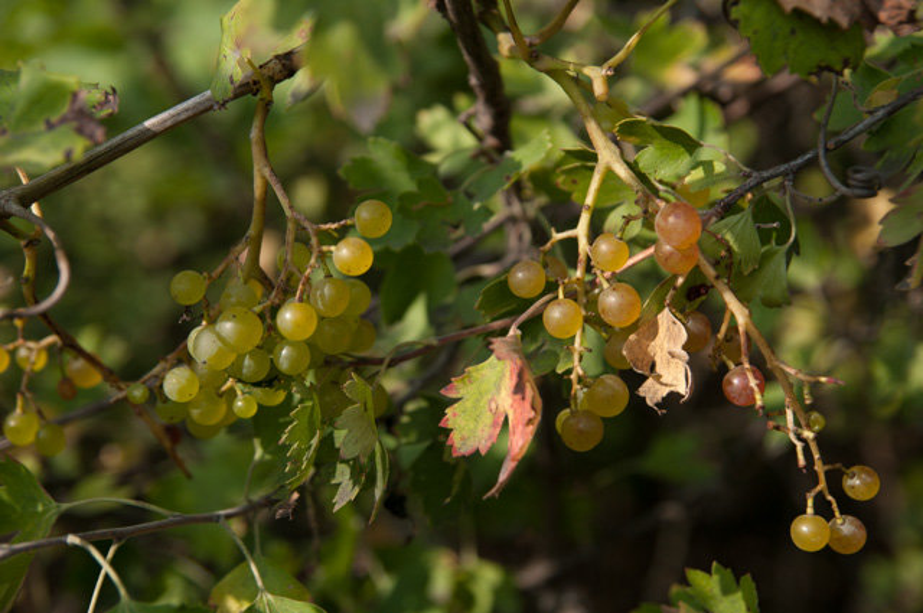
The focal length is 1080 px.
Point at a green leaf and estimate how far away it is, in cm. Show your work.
Position in the image: (302, 442)
Opposite edges: (293, 488), (310, 394)
Span in the image = sqrt((310 - 293)**2 + (488 - 394)**2) = 96 px
True span ~ 2.9 cm
Distance from the camera = focal length * true span / span in the image = 1080 * 2.9 / 96 = 32.6 cm
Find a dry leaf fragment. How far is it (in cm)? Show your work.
Position in the image: (659, 358)
Opposite edges: (656, 316), (659, 410)
Span in the image = sqrt((659 - 656)**2 + (410 - 316)**2) = 94 px
True span ~ 2.7 cm
Distance from the camera = focal length * true span / span in the image = 1080 * 2.7 / 94 = 31.0 cm
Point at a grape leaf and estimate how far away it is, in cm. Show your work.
Position in the image: (493, 406)
Opposite edges: (485, 496), (506, 336)
Span in the image = sqrt((506 - 485)**2 + (496 - 336)**2) = 161 px
True span ~ 4.7 cm
Distance from the camera = focal length * true span / span in the image = 1080 * 4.7 / 161 = 31.5 cm
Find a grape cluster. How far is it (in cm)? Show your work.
Position in the image: (273, 336)
Opposite edges: (160, 417), (391, 221)
Span in the image = sqrt((391 - 160)**2 + (417 - 221)**2) = 303 px
True span ~ 9.4 cm
Distance from the camera = focal length * true span / span in the image = 1080 * 9.4 / 303 = 33.5 cm
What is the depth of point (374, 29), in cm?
27.5
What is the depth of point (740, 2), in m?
0.315
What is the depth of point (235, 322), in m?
0.316
